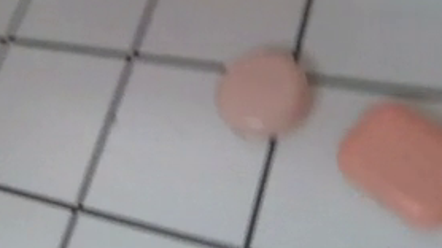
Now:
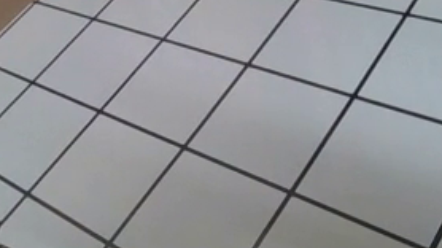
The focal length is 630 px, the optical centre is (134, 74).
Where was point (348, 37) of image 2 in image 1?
out of view
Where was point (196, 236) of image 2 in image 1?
out of view
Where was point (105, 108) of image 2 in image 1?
out of view
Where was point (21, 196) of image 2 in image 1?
out of view
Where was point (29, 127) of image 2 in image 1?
out of view
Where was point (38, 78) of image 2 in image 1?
out of view
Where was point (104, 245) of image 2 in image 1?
out of view
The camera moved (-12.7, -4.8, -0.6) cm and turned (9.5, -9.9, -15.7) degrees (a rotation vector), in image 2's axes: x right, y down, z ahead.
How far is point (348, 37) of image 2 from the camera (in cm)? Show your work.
Match in image 1: out of view, so can't triangulate
Depth by eye ≈ 54.3 cm
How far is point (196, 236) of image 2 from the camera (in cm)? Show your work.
Match in image 1: out of view, so can't triangulate
Depth by eye ≈ 45.7 cm
